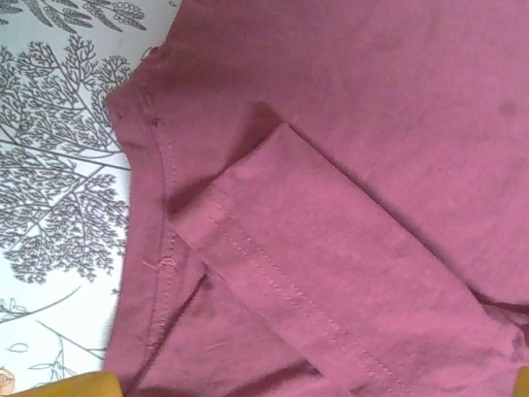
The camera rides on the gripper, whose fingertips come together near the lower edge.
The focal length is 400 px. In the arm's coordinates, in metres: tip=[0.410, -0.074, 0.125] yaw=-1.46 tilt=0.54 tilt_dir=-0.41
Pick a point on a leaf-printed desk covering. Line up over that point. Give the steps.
Leaf-printed desk covering: at (54, 52)
Where the gripper would land: (252, 312)
Error right in the image ≈ -0.085 m
Error up in the image ≈ 0.118 m
Image right, in the arm's axes = (cos(yaw), sin(yaw)) = (cos(-1.46), sin(-1.46)) = (0.111, -0.994)
Image up, in the arm's axes = (-sin(yaw), cos(yaw)) = (0.994, 0.111)
Move = error right × image right + error up × image up = -0.085 × (0.111, -0.994) + 0.118 × (0.994, 0.111) = (0.108, 0.098) m
Target = tip + move = (0.410, -0.074) + (0.108, 0.098) = (0.518, 0.024) m
Distance to move = √(0.108² + 0.098²) = 0.146 m
Lined up before moving (within 0.02 m)? 0.146 ≥ 0.02, so no
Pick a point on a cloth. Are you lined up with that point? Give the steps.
Cloth: at (384, 183)
Where the gripper would land: (252, 312)
Error right in the image ≈ 0.071 m
Error up in the image ≈ 0.066 m
Image right, in the arm's axes = (cos(yaw), sin(yaw)) = (cos(-1.46), sin(-1.46)) = (0.111, -0.994)
Image up, in the arm's axes = (-sin(yaw), cos(yaw)) = (0.994, 0.111)
Move = error right × image right + error up × image up = 0.071 × (0.111, -0.994) + 0.066 × (0.994, 0.111) = (0.073, -0.063) m
Target = tip + move = (0.410, -0.074) + (0.073, -0.063) = (0.483, -0.137) m
Distance to move = √(0.073² + (-0.063)²) = 0.096 m
Lined up (within 0.02 m)? 0.096 ≥ 0.02, so no
